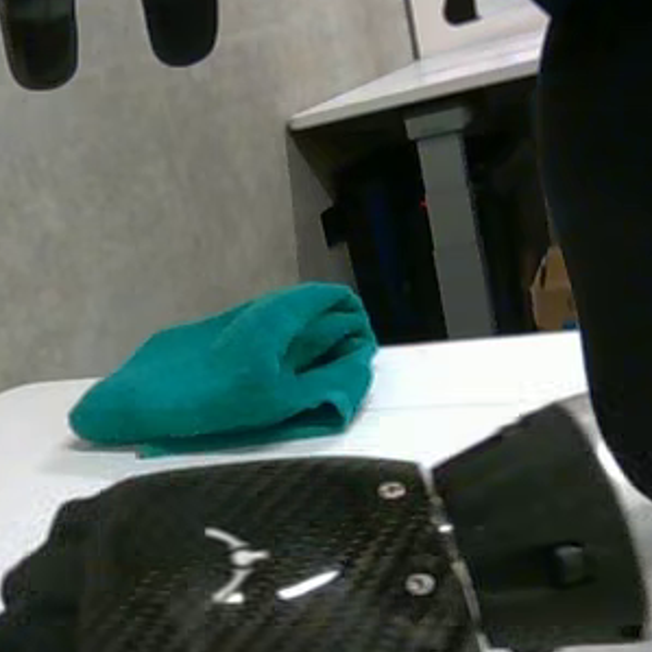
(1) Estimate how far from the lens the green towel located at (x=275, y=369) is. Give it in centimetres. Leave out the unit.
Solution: 58.7
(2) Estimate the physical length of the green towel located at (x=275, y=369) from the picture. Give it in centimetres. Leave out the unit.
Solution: 22.2
